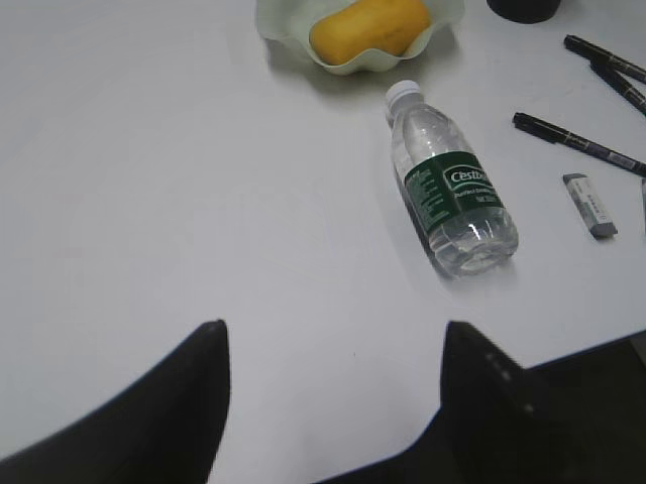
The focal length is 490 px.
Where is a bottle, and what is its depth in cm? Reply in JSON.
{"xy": [467, 226], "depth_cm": 33.9}
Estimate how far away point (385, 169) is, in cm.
42.8
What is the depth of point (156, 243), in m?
0.389
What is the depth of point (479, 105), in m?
0.470
